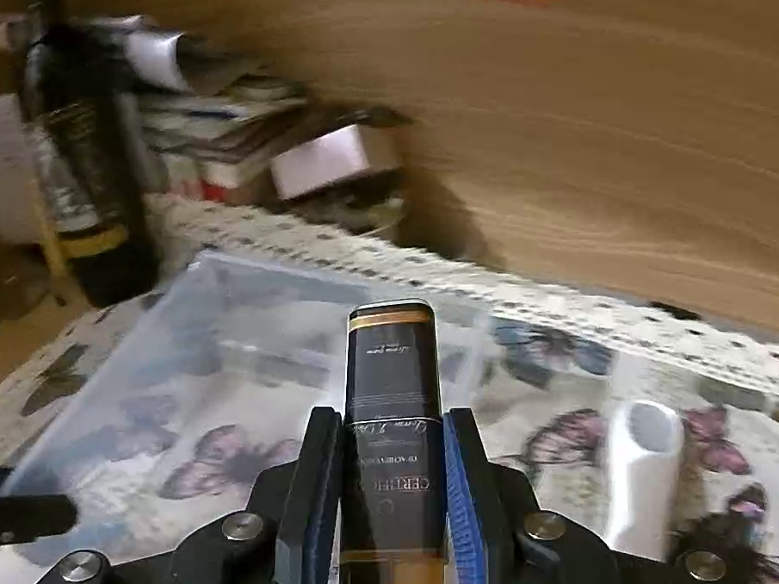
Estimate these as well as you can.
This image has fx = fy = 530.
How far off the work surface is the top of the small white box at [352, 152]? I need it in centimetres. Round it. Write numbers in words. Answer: Eleven centimetres.
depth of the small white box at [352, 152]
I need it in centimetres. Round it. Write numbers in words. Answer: Thirty-five centimetres.
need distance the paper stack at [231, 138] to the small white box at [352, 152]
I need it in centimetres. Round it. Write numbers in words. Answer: Nine centimetres.
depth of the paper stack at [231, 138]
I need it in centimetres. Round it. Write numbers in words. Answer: Thirty-five centimetres.
